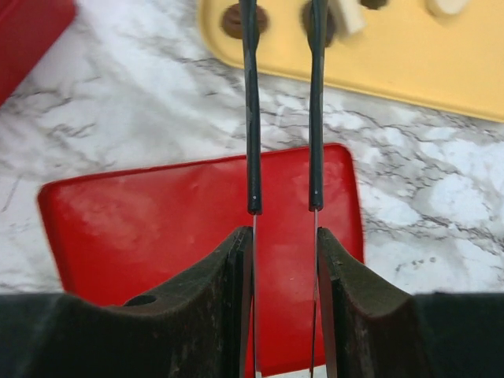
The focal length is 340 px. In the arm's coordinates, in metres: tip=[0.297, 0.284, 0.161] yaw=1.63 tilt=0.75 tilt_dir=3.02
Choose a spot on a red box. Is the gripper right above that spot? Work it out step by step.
Red box: at (16, 27)
Going straight down, the gripper lands at: (263, 191)
Gap right in the picture ~ -0.151 m
Gap up in the picture ~ 0.112 m
Picture right, in the arm's axes = (cos(yaw), sin(yaw)) = (cos(1.63), sin(1.63)) = (-0.059, 0.998)
Picture up, in the arm's axes = (-sin(yaw), cos(yaw)) = (-0.998, -0.059)
Move = gap right * picture right + gap up * picture up = -0.151 * (-0.059, 0.998) + 0.112 * (-0.998, -0.059) = (-0.103, -0.157) m
Goal = tip + move = (0.297, 0.284) + (-0.103, -0.157) = (0.194, 0.127) m
Length of the move = sqrt((-0.103)**2 + (-0.157)**2) = 0.188 m
Lined up (within 0.02 m)? 0.188 >= 0.02, so no
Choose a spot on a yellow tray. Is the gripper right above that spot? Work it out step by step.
Yellow tray: at (468, 64)
Going straight down, the gripper lands at: (263, 191)
Gap right in the picture ~ 0.181 m
Gap up in the picture ~ 0.106 m
Picture right, in the arm's axes = (cos(yaw), sin(yaw)) = (cos(1.63), sin(1.63)) = (-0.059, 0.998)
Picture up, in the arm's axes = (-sin(yaw), cos(yaw)) = (-0.998, -0.059)
Move = gap right * picture right + gap up * picture up = 0.181 * (-0.059, 0.998) + 0.106 * (-0.998, -0.059) = (-0.116, 0.174) m
Goal = tip + move = (0.297, 0.284) + (-0.116, 0.174) = (0.181, 0.458) m
Length of the move = sqrt((-0.116)**2 + 0.174**2) = 0.209 m
Lined up (within 0.02 m)? 0.209 >= 0.02, so no
